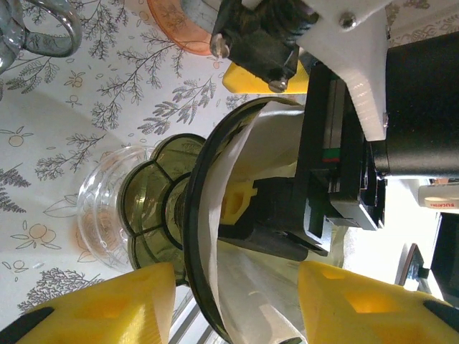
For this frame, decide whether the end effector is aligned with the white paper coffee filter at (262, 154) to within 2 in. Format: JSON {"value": true}
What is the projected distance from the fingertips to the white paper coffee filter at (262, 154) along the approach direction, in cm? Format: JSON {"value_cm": 5.1}
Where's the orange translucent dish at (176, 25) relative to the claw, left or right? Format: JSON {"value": "left"}
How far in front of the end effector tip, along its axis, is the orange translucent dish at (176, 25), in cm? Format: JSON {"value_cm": 25.2}
